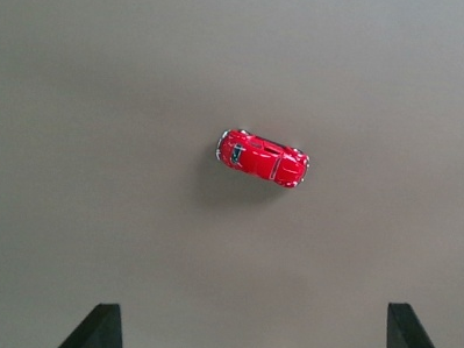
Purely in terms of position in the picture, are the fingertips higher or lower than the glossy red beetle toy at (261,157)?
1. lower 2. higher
1
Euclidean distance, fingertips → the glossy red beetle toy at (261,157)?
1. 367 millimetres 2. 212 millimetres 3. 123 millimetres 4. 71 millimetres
1
